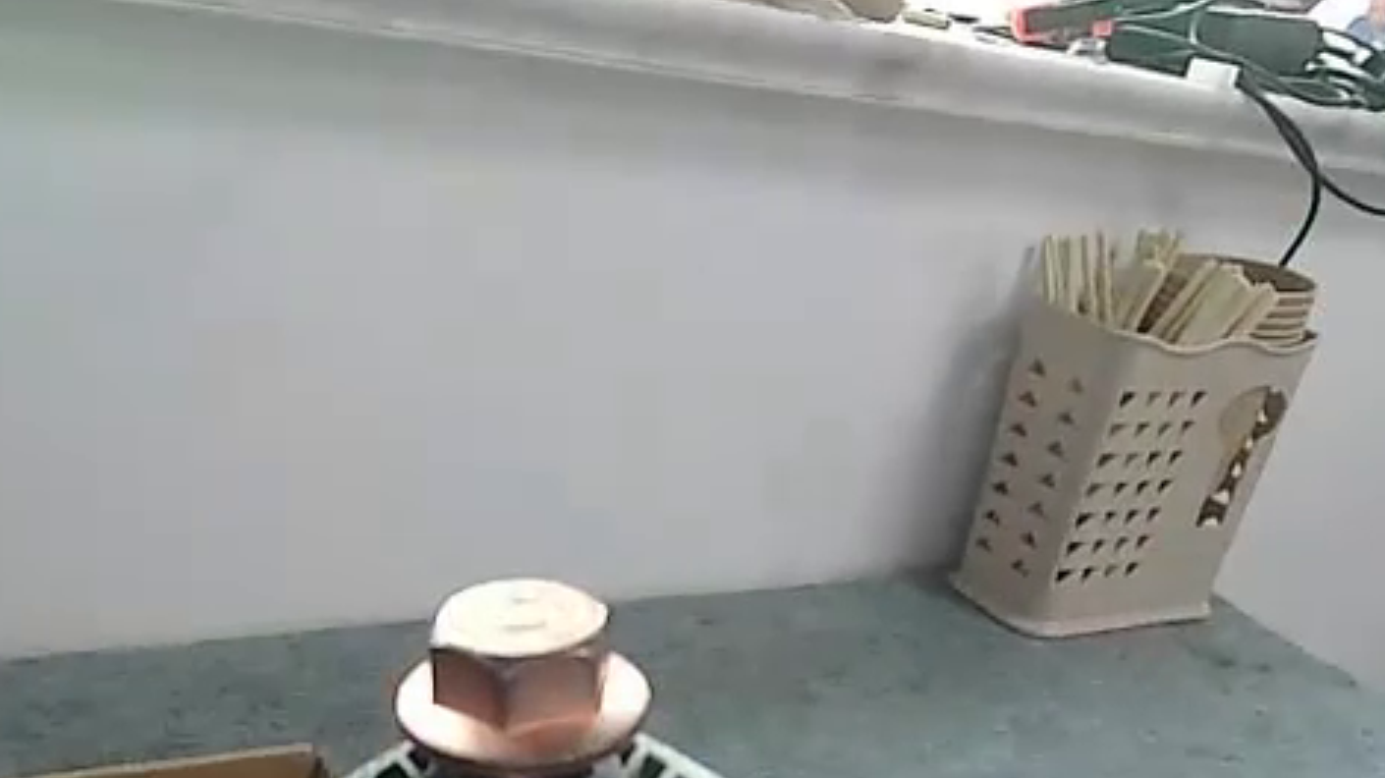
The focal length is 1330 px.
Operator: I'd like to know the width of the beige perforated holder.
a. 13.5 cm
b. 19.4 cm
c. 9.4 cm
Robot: a
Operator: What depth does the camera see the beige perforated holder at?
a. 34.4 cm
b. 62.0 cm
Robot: b
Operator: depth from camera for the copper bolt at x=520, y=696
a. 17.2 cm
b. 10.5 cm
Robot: b
